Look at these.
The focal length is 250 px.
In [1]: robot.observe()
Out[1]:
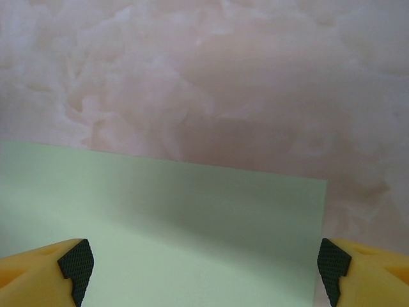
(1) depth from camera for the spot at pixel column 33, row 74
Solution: 0.159 metres.
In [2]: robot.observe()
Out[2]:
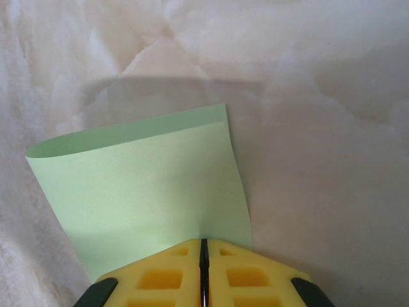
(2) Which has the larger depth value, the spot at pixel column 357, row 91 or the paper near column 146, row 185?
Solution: The paper near column 146, row 185.
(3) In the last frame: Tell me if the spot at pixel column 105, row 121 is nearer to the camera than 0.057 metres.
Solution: No.
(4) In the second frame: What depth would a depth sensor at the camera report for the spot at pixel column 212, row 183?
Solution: 0.083 metres.
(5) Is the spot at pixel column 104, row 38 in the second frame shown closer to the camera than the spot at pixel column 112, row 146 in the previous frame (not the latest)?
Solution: Yes.
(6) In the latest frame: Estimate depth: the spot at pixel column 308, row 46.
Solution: 0.062 metres.
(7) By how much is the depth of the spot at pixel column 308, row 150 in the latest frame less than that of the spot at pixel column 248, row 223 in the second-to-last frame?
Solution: 0.045 metres.
